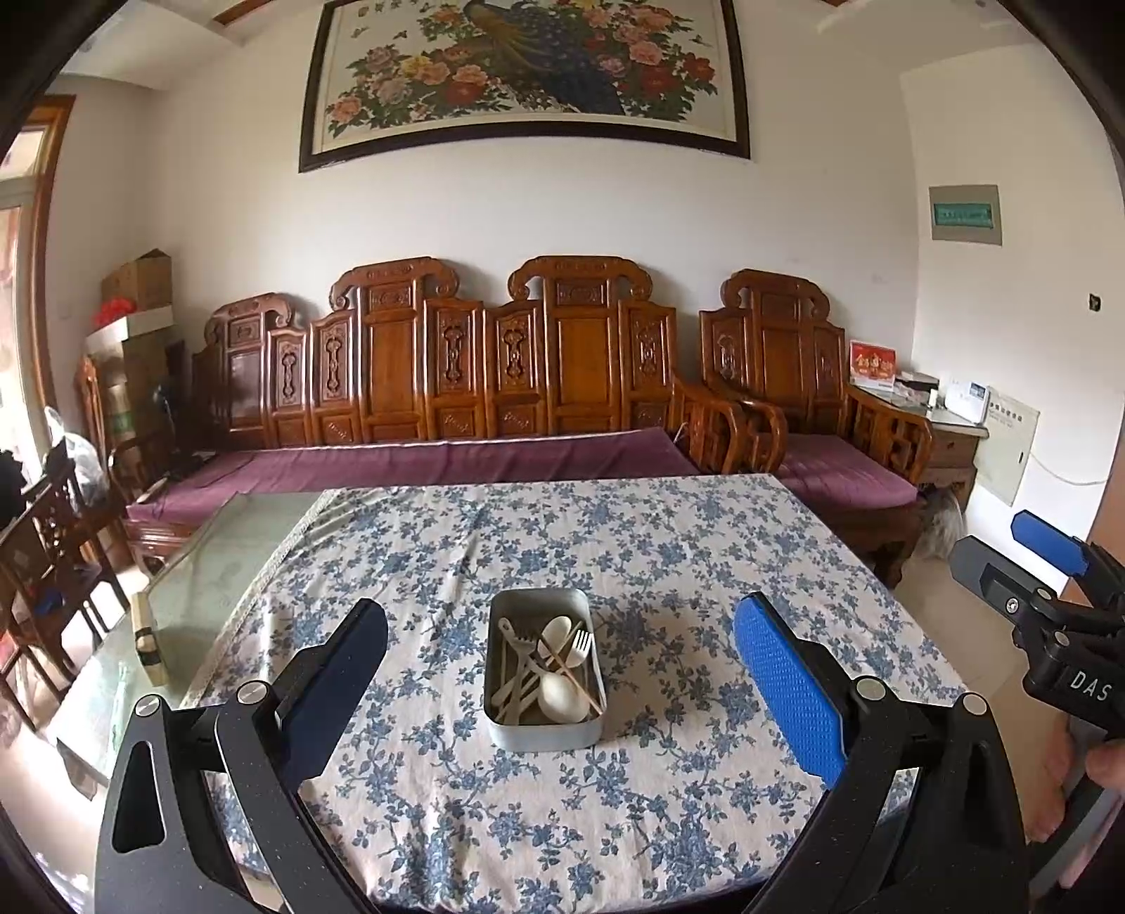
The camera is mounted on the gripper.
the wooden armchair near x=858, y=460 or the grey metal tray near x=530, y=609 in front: The grey metal tray.
